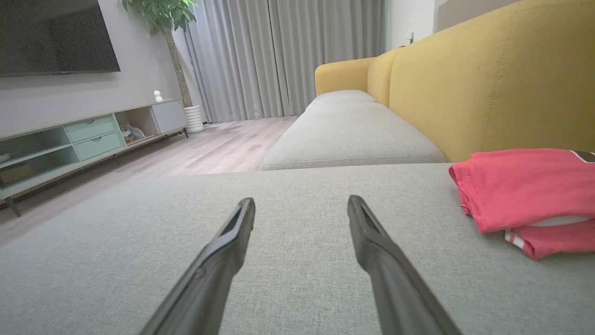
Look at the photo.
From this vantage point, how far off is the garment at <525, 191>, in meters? Around 0.243m.
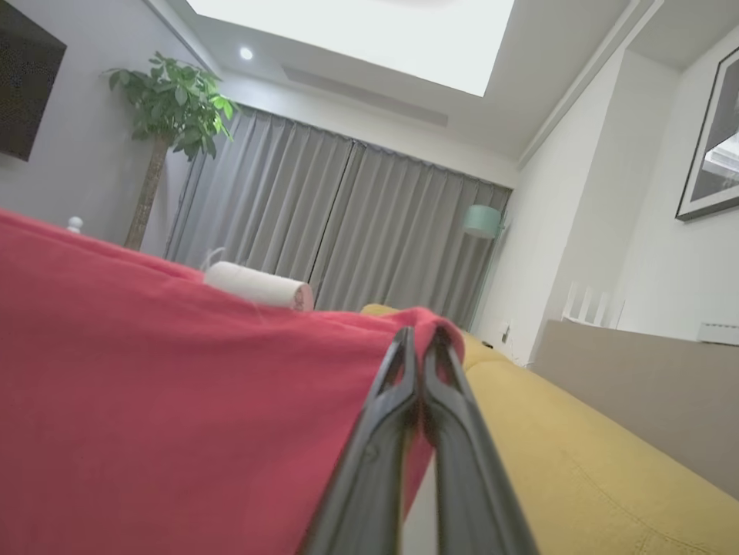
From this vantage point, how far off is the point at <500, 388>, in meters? Around 0.951m.
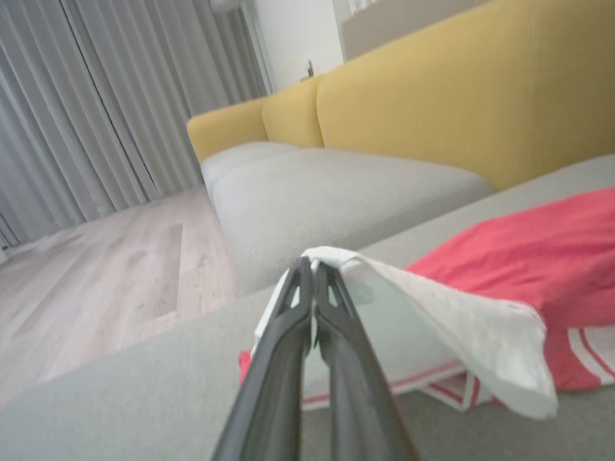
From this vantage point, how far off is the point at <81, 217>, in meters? Around 3.194m.
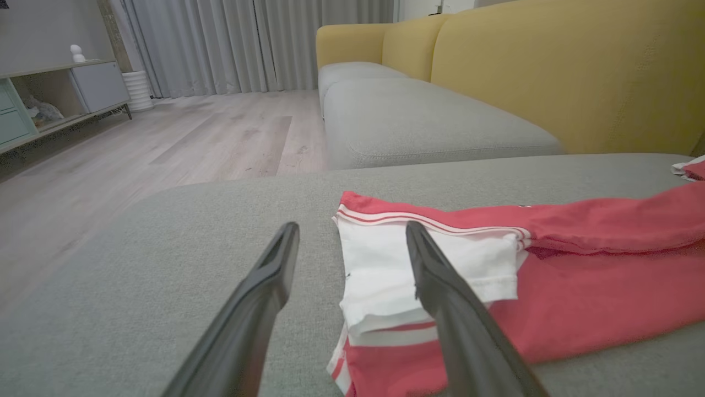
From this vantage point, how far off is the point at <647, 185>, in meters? Around 0.338m.
